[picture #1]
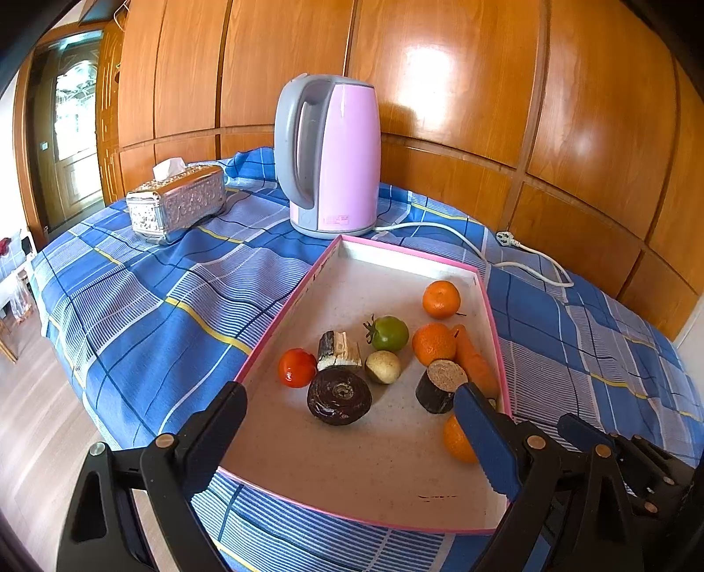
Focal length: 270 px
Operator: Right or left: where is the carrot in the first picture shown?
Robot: right
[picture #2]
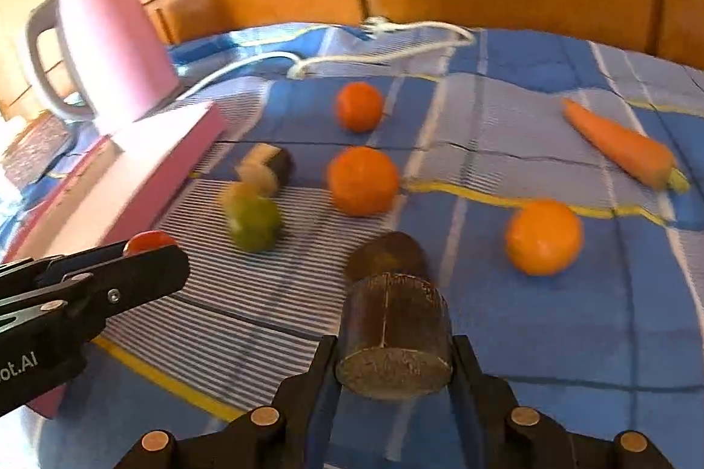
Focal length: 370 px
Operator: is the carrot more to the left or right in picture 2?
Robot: right
